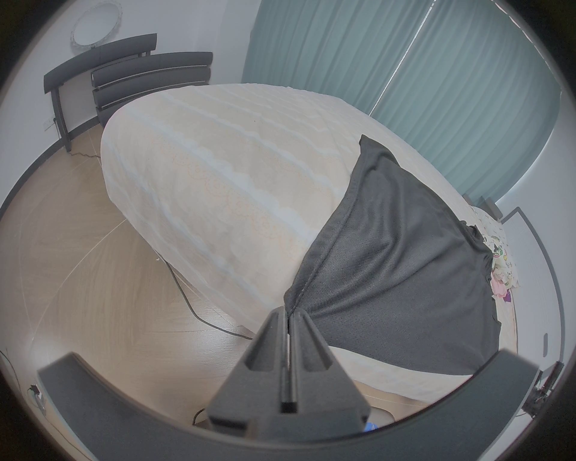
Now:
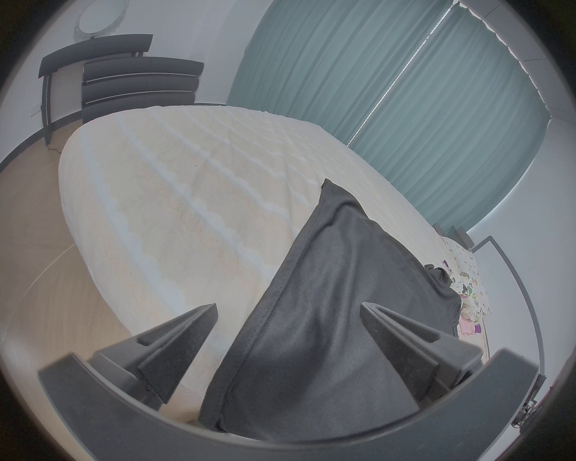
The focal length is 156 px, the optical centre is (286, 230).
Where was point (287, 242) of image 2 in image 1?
[346, 174]
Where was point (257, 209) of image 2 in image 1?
[316, 151]
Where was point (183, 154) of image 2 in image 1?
[239, 114]
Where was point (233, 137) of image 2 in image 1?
[273, 104]
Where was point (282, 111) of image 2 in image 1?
[298, 88]
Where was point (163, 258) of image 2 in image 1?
[253, 175]
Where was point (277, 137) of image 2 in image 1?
[308, 105]
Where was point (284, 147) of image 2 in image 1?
[317, 112]
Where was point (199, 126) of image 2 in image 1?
[240, 97]
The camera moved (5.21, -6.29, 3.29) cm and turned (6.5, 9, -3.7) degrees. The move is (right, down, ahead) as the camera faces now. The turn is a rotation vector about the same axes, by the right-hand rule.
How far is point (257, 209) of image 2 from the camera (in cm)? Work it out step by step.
Same point in image 1: (316, 151)
Lens distortion: too large to triangulate
Depth by eye ~ 19.6 cm
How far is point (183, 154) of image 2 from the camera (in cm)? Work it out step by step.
Same point in image 1: (239, 114)
Lens distortion: too large to triangulate
Depth by eye ~ 19.4 cm
